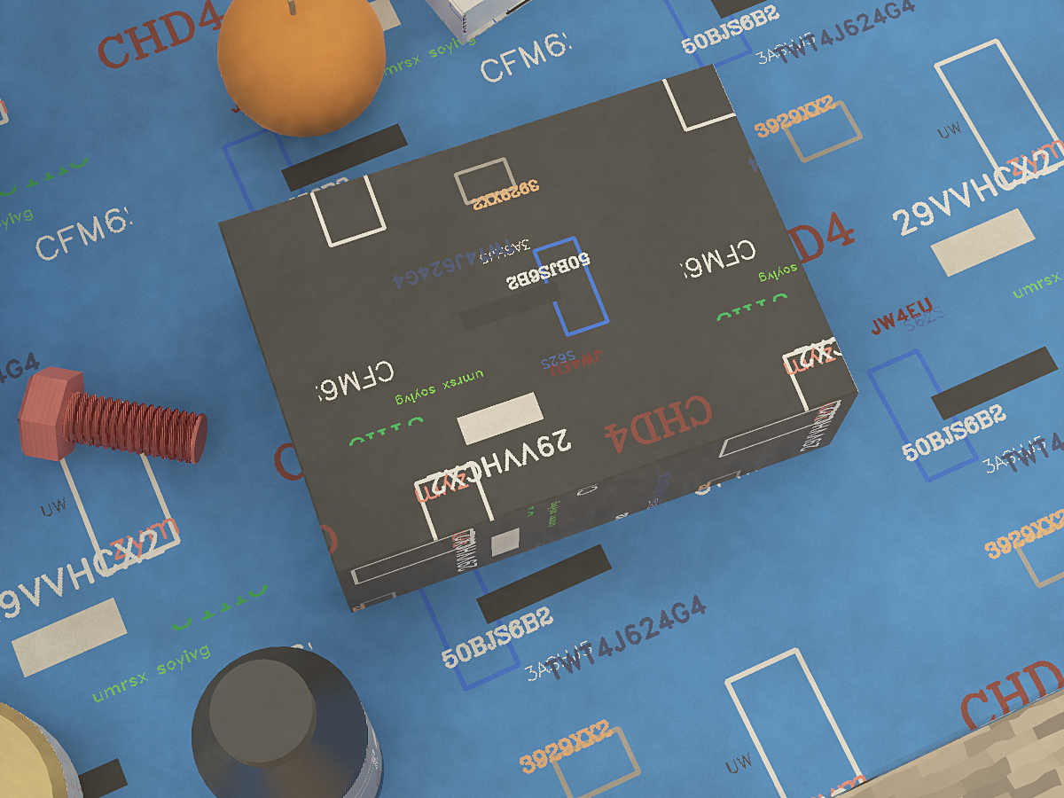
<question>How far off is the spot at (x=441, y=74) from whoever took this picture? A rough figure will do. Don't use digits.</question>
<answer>Seventy-six centimetres.</answer>
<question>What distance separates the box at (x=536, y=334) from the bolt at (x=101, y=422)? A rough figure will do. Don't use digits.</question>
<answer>Seventeen centimetres.</answer>
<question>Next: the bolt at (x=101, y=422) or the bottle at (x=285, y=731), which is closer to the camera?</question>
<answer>The bottle.</answer>
